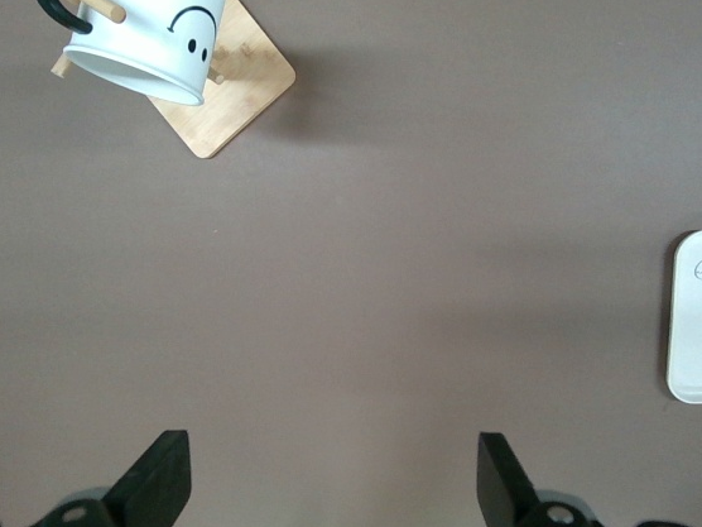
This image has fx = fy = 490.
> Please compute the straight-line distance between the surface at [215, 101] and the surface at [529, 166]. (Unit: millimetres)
I get 390mm.
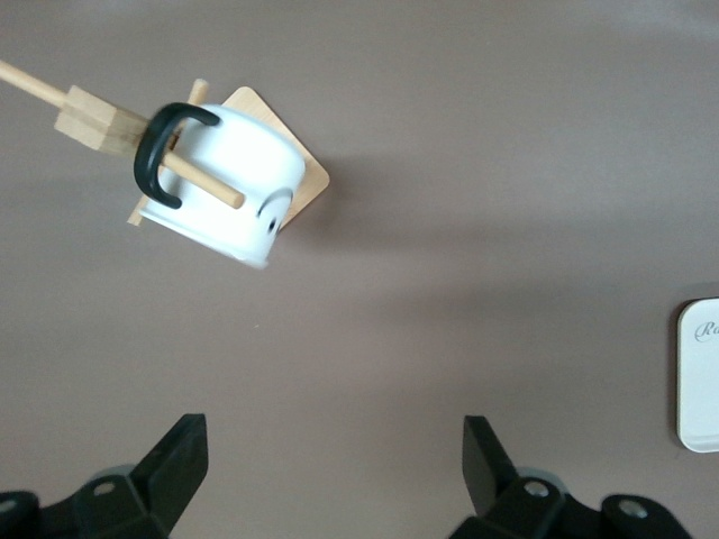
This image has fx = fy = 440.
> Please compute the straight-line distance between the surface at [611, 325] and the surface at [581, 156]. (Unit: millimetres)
I get 233mm.
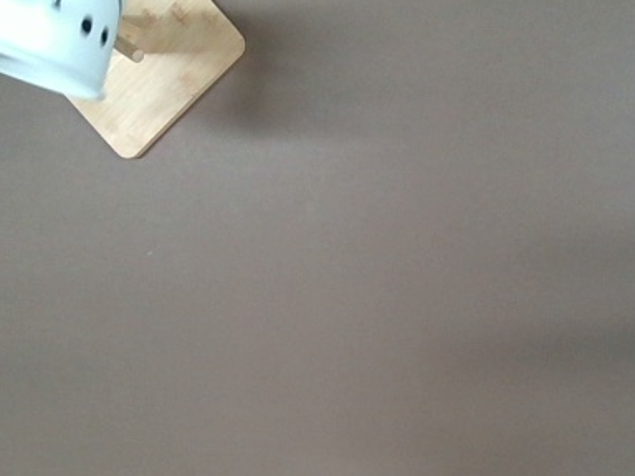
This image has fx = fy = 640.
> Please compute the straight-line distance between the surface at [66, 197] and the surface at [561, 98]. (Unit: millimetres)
I get 476mm.
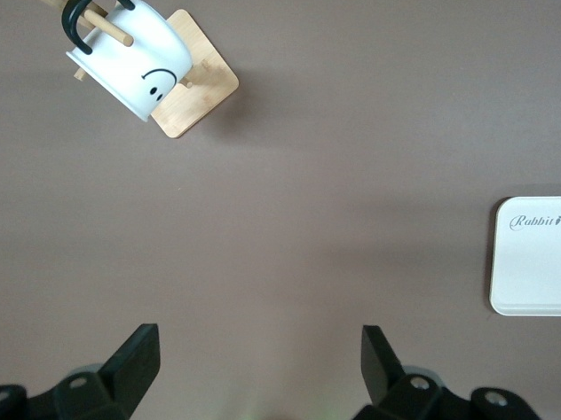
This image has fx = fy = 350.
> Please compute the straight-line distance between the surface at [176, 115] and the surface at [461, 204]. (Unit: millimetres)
I get 530mm.
